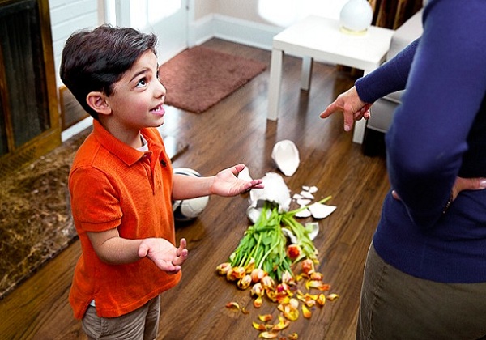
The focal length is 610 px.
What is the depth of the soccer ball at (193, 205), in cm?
234.0
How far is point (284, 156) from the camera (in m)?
2.826
